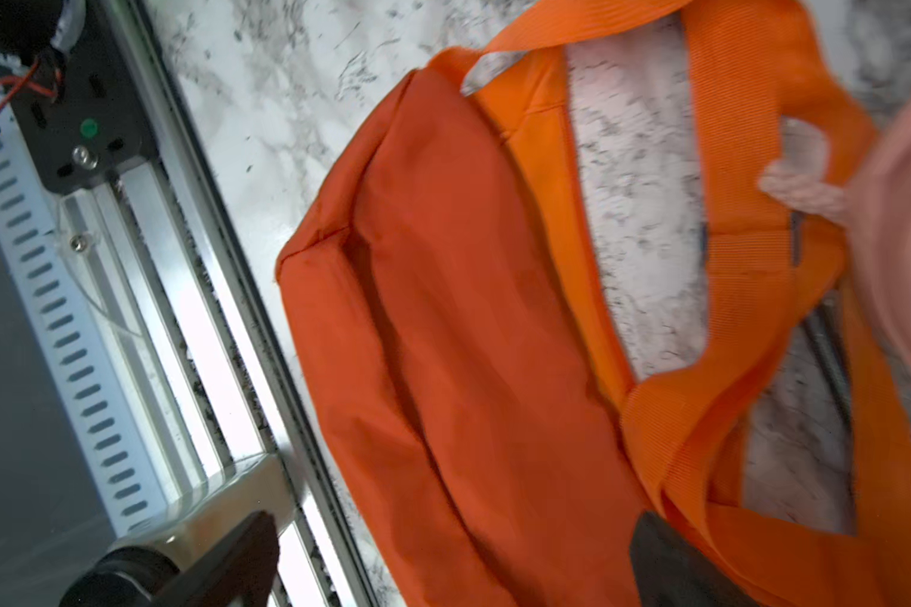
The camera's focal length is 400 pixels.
Looking at the image, how far left or right of the fingertips is the orange strap at column 850, row 584? Report lengths in centimeters. A rough figure will do.

20 cm to the right

How much space is there between your fingertips and the orange bag at column 472, row 388? Report lengths in centimeters. A rough figure will do.

13 cm

How far forward must the end effector still travel before its fingertips draw even with the orange strap at column 850, row 584? Report lengths in centimeters. A rough figure will do.

6 cm

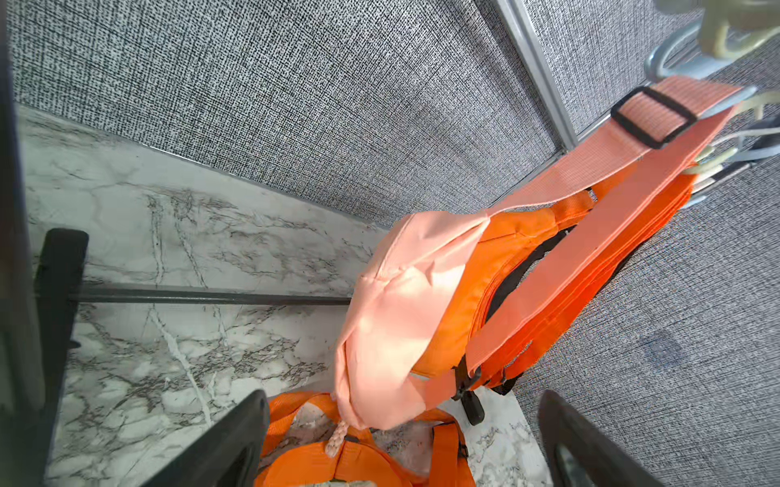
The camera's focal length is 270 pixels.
How much space is there between your fingertips and the pink bag at column 404, row 288? Report lengths in centimeters. A rough figure will do.

14 cm

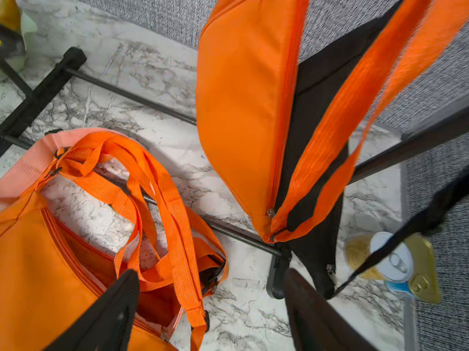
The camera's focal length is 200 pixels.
How much space is there between your fingertips and the orange backpack at column 25, row 277? Report lengths in centimeters. A rough figure will do.

30 cm

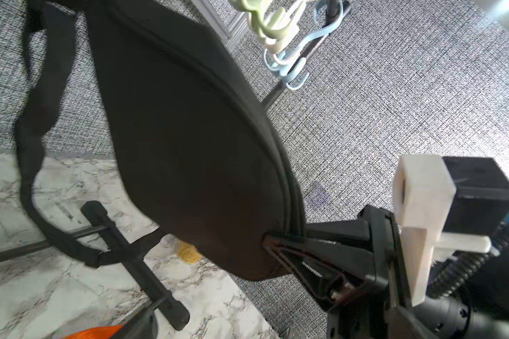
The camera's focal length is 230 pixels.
How much space is there between your fingertips and the strap at column 47, row 11? Report lengths in centimeters. A rough figure will do.

23 cm

